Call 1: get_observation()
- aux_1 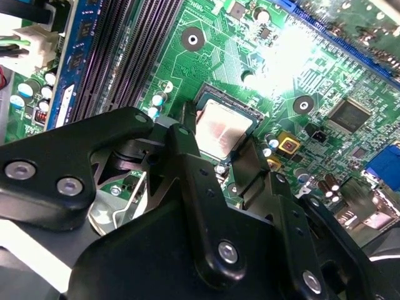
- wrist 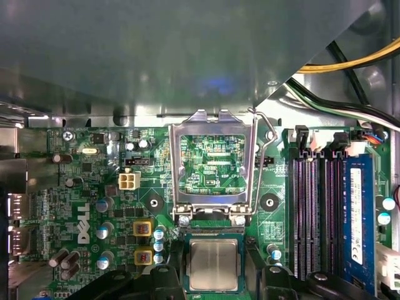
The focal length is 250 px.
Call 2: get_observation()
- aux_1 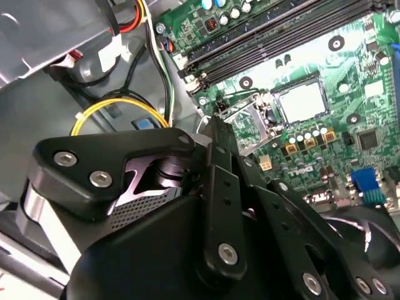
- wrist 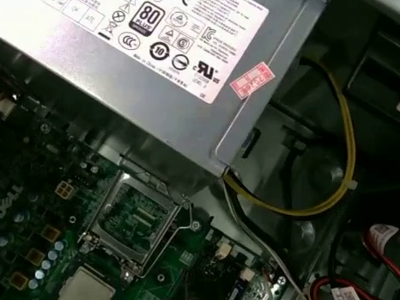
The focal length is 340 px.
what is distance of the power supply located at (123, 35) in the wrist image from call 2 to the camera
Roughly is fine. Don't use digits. five inches
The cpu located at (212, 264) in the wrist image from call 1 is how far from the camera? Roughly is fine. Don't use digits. six inches
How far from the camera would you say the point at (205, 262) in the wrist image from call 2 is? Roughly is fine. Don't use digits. nine inches
